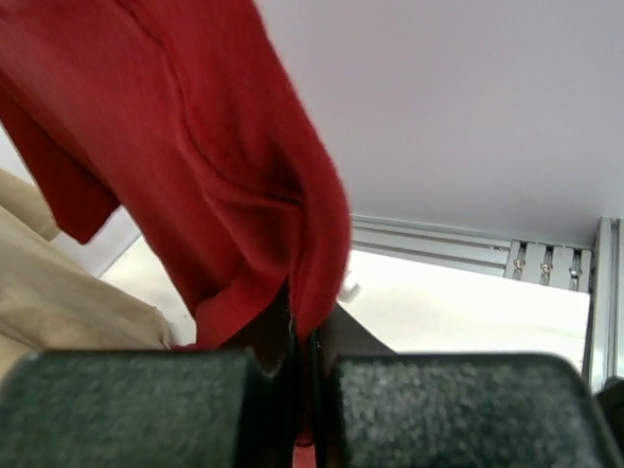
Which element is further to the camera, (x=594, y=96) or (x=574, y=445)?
(x=594, y=96)

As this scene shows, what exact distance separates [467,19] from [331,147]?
0.845 ft

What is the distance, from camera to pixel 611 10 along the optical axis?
0.350m

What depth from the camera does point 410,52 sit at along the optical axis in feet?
1.501

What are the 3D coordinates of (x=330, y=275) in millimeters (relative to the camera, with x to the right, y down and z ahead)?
(4, 9, 94)

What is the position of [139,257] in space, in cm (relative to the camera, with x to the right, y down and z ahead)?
(-30.3, 4.2, 72.2)

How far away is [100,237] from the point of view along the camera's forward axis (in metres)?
0.730

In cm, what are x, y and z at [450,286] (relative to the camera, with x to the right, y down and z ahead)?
(16.5, 6.2, 49.5)

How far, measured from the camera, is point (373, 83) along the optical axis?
505 millimetres

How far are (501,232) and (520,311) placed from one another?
0.142 m

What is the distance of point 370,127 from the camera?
55.6 cm

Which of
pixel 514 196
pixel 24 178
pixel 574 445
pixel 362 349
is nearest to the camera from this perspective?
pixel 574 445

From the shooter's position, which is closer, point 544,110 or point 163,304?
point 544,110

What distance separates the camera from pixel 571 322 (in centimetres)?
42.1

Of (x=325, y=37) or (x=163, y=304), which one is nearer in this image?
(x=325, y=37)

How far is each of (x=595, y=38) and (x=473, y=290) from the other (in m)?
0.275

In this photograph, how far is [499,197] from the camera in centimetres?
53.8

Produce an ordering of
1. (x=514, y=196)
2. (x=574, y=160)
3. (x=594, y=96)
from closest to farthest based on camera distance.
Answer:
(x=594, y=96), (x=574, y=160), (x=514, y=196)

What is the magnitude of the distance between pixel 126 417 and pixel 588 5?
0.463 meters

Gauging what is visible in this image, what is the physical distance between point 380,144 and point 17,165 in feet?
1.760

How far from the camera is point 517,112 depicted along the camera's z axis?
1.476 ft

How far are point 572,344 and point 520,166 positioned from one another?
209mm

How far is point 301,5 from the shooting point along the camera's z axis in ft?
1.563
